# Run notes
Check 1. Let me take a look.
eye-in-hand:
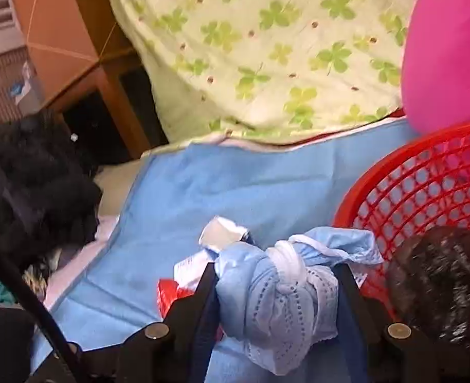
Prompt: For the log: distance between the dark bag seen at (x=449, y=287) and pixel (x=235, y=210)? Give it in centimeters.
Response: approx. 42.4 centimeters

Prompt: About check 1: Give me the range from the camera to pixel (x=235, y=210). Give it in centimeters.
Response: approx. 56.1 centimeters

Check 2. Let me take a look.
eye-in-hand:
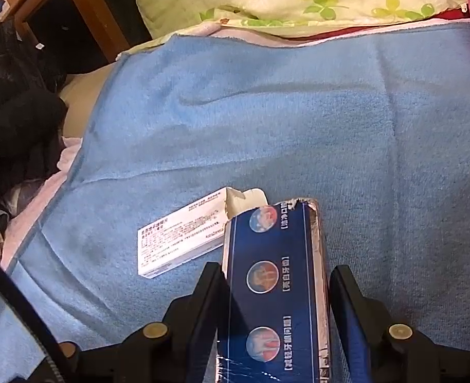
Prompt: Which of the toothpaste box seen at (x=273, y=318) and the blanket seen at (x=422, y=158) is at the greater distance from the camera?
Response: the blanket

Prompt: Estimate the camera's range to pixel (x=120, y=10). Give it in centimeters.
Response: approx. 79.8 centimeters

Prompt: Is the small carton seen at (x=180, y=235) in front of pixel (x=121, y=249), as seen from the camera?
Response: yes

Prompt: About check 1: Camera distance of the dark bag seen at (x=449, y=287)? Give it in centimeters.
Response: approx. 15.9 centimeters

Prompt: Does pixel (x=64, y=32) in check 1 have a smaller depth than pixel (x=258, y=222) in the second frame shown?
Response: no

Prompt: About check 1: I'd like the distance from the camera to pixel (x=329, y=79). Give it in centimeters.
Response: approx. 78.8 centimeters

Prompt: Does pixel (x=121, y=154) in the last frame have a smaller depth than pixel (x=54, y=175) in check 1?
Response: yes

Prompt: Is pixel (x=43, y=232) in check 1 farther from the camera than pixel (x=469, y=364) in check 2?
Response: yes

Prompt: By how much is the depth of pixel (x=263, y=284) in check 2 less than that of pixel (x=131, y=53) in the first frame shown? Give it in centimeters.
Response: 97.7 centimeters

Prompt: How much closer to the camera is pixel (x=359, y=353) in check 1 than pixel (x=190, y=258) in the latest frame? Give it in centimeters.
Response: 18.5 centimeters

